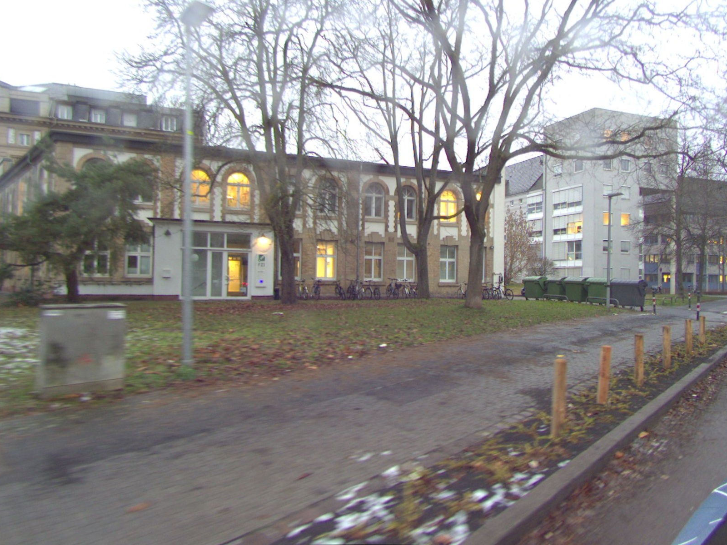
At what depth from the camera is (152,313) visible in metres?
13.6

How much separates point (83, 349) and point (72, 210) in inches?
553

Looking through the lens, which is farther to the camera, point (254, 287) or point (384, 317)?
point (254, 287)

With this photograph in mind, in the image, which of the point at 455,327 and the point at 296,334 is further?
the point at 455,327

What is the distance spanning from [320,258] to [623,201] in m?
38.9

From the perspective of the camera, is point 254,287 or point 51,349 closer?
point 51,349

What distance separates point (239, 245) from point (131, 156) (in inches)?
258

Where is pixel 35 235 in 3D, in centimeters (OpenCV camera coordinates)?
(-1117, -123, 1545)

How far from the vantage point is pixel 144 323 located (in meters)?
11.5

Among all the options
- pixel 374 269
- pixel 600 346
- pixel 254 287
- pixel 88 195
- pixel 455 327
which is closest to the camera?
pixel 600 346

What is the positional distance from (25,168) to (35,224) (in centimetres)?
1584

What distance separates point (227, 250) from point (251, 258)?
3.97 ft

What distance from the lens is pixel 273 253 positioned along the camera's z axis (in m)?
24.9

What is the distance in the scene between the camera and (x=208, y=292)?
874 inches

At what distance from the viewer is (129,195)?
18894 mm

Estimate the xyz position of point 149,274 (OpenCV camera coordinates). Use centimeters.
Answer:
(-1105, 11, 2334)

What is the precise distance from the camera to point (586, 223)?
51523mm

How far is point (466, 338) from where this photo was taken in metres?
9.52

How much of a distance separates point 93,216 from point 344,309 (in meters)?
9.22

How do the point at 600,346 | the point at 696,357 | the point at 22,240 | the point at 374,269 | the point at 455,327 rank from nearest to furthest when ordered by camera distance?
the point at 696,357 < the point at 600,346 < the point at 455,327 < the point at 22,240 < the point at 374,269

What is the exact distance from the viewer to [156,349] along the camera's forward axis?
7.38 meters

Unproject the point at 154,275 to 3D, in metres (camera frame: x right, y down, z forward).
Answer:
(-9.86, 0.14, 21.35)

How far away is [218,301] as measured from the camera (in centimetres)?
1875
